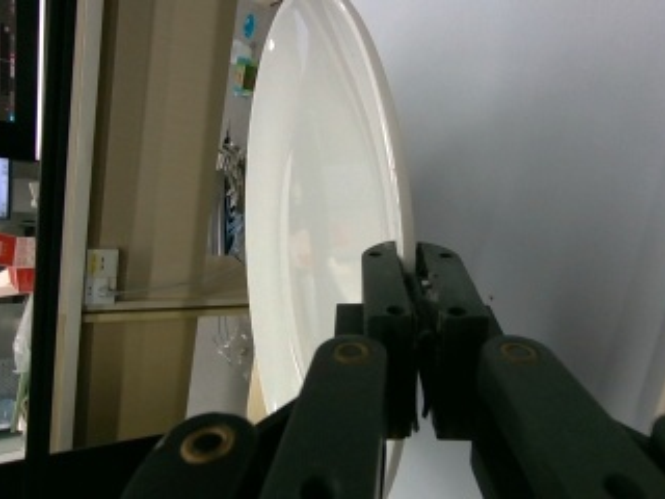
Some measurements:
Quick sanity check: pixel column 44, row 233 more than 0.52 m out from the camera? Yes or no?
yes
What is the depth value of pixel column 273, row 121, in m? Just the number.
0.22
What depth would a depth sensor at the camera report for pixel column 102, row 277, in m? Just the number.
1.37
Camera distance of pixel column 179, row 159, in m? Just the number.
1.40
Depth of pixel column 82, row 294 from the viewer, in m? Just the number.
1.34
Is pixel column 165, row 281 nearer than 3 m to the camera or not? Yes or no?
yes
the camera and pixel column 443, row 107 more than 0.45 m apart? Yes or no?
no
